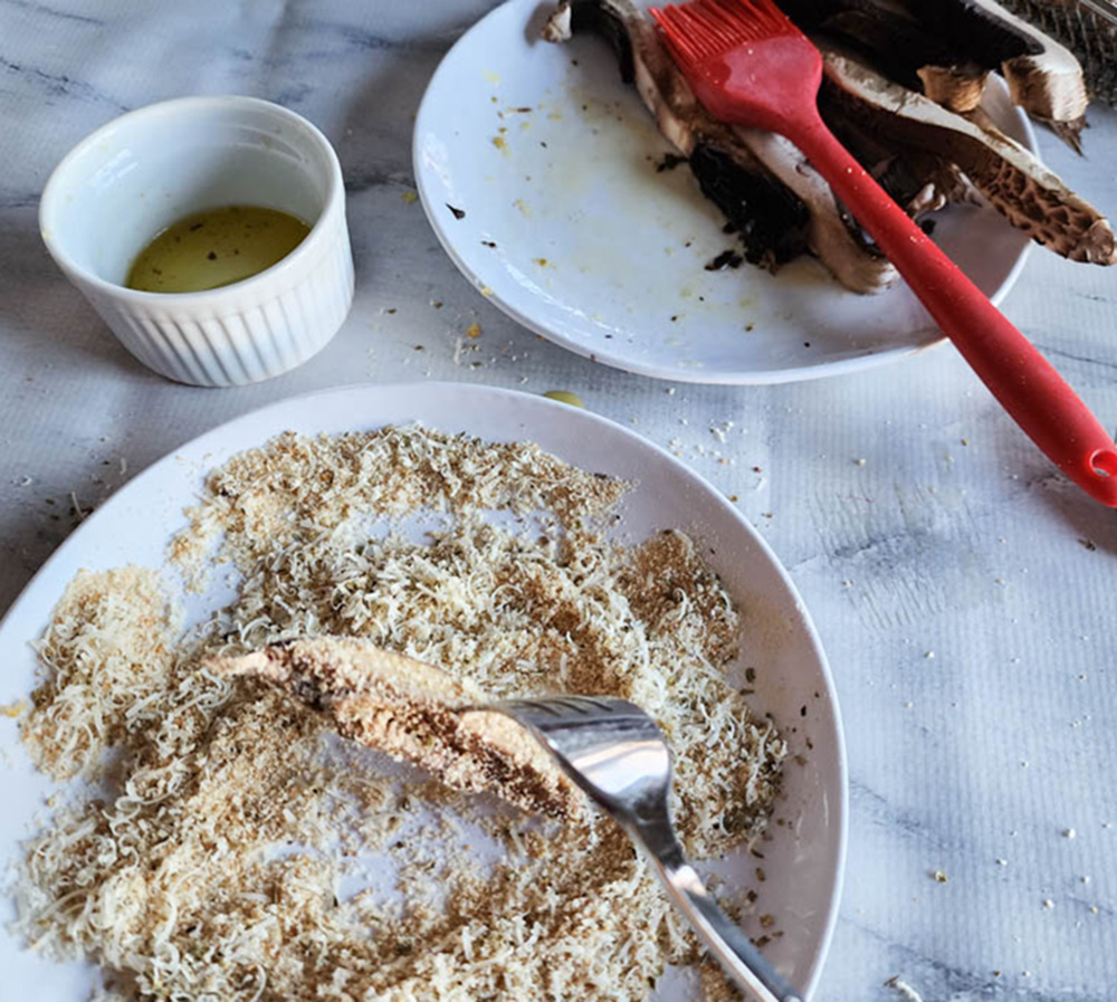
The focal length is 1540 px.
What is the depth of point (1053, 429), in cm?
41.3
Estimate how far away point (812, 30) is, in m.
0.507
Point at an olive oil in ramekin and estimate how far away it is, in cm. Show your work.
Position in the image: (215, 248)
Edges: (127, 277), (304, 223)
Span in pixels = sqrt((304 - 127)**2 + (277 - 223)**2) = 185 px
True span ~ 5.5 cm
Distance from the camera = focal length * true span / span in pixels = 1540 * 5.5 / 185 = 45.8 cm
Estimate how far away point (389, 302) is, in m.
0.480
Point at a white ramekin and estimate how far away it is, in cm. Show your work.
Position in the image: (182, 184)
Edges: (77, 146), (339, 327)
Span in pixels = sqrt((339 - 77)**2 + (327 - 146)**2) = 318 px
True span ~ 9.1 cm
Distance from the camera = focal length * true span / span in pixels = 1540 * 9.1 / 318 = 44.1 cm
